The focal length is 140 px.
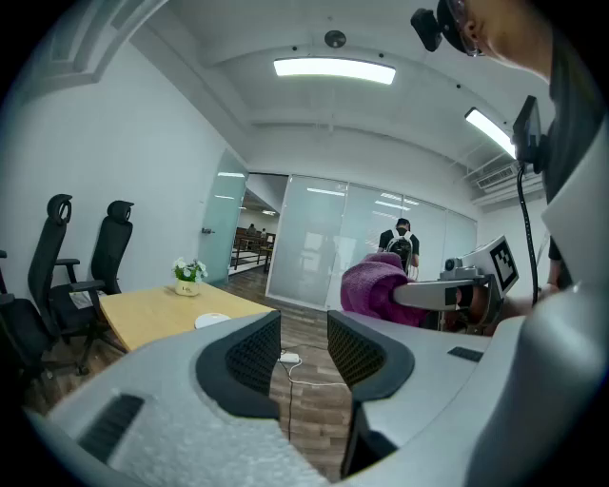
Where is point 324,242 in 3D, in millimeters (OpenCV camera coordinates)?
(350, 20, 2529)

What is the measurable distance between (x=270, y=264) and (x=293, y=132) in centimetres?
278.5

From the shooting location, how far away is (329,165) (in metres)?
2.56

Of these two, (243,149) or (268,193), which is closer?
(243,149)

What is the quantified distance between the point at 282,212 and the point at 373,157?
210.6 centimetres

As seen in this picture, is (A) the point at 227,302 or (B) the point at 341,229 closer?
(A) the point at 227,302

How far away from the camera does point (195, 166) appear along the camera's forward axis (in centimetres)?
154.5

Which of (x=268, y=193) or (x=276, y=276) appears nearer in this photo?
(x=276, y=276)

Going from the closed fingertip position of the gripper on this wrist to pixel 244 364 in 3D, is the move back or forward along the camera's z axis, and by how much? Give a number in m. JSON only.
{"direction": "back", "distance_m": 0.054}

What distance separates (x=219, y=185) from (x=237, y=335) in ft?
8.62

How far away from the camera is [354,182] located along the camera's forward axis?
2.48 m

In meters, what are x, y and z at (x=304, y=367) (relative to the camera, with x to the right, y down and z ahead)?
(-0.002, 1.199, 1.101)

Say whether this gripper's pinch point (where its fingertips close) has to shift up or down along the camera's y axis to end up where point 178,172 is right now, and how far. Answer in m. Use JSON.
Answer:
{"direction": "up", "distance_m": 0.883}

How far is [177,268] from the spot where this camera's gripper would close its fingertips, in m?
0.78

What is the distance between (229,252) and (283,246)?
112.2cm

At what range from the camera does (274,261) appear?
2.62m

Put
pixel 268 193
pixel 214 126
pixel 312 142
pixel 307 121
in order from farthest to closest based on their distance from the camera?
pixel 268 193 > pixel 312 142 > pixel 307 121 > pixel 214 126

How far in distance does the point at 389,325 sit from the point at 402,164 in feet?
11.13

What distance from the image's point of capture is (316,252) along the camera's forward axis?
2536 mm

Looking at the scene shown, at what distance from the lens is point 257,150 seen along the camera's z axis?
2731 millimetres

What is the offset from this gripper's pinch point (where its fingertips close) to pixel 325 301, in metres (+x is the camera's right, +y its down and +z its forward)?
(0.385, 1.058, 2.372)

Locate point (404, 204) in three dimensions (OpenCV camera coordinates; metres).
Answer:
(1.927, -0.710, 2.390)

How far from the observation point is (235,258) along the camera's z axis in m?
3.49

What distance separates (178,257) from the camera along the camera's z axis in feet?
5.04

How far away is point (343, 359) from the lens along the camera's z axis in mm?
74

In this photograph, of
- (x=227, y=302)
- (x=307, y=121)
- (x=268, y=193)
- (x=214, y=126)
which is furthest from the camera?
(x=268, y=193)

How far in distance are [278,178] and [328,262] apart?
6.393ft
